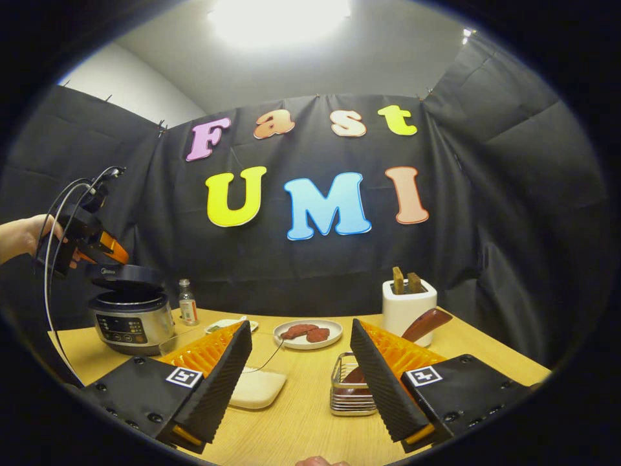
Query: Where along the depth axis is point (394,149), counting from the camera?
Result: Point (394,149) sits about 35.9 inches away.
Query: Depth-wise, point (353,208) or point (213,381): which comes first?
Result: I'd say point (213,381).
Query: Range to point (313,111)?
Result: Close to 39.3 inches.
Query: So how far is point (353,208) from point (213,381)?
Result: Roughly 34.0 inches.
